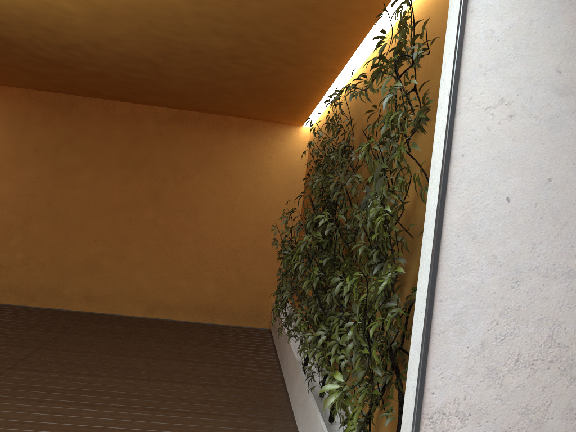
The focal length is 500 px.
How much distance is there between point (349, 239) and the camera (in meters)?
3.22

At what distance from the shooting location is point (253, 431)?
12.2 feet

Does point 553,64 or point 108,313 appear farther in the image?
point 108,313

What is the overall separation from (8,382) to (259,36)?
3.46 metres

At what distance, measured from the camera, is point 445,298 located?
160 centimetres

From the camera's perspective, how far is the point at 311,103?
19.3 feet

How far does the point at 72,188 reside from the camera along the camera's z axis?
6997mm

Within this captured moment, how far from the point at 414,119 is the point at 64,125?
6085 millimetres

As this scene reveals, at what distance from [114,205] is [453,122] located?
622 cm

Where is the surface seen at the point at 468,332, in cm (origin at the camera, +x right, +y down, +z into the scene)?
(58, 38, 161)

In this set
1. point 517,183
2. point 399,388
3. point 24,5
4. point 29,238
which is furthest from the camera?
point 29,238

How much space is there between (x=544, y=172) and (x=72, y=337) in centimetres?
535

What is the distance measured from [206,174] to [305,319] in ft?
14.3

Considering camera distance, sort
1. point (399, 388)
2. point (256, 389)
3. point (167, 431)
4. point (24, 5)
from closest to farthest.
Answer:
point (399, 388)
point (167, 431)
point (24, 5)
point (256, 389)

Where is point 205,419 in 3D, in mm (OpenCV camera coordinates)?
(-636, 1558, 3822)

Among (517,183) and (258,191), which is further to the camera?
(258,191)

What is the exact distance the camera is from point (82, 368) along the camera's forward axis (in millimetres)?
4648

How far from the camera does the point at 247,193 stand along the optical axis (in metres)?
7.24

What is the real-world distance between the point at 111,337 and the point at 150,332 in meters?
0.54

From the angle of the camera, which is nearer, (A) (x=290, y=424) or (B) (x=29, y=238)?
(A) (x=290, y=424)

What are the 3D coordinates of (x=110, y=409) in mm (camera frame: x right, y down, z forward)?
(-1354, 1474, 3807)

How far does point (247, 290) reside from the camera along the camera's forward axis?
7.24 metres

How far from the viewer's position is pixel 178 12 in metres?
3.61
